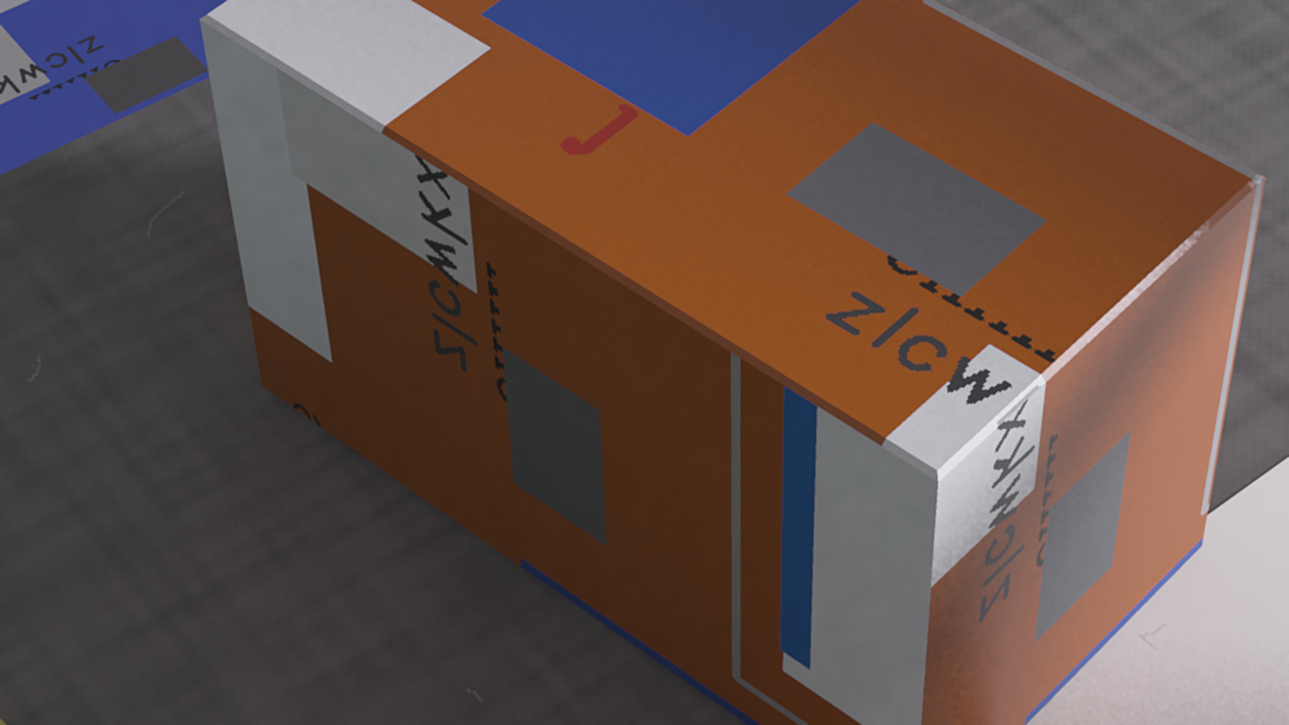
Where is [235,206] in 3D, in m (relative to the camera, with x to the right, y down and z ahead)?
(-0.060, -0.023, 0.450)

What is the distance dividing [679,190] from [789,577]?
5.2 cm

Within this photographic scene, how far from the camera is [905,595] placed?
384 mm

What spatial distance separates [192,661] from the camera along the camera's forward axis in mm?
445

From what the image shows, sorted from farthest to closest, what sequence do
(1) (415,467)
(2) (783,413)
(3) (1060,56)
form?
(3) (1060,56) > (1) (415,467) > (2) (783,413)

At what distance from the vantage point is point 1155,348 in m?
0.398

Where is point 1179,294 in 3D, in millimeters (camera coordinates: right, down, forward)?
(69, -9, 395)

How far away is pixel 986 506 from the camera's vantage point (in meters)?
0.380

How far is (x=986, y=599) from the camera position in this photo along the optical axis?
0.396m

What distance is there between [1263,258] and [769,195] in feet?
0.424

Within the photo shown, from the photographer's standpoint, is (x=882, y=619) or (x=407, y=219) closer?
(x=882, y=619)

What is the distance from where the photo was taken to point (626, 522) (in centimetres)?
42.3

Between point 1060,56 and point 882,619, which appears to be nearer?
point 882,619

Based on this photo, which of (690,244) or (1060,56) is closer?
(690,244)

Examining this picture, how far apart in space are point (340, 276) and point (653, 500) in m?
0.060

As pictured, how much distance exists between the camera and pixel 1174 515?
17.20 inches

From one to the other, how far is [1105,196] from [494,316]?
83mm

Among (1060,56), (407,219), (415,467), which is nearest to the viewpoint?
(407,219)

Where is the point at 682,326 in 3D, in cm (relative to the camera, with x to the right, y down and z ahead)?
(0.5, -0.5, 38.4)

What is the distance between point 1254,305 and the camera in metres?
0.488

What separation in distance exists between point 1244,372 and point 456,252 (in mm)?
137

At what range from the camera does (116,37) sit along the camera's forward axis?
4.925 feet

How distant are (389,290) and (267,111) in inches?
1.19
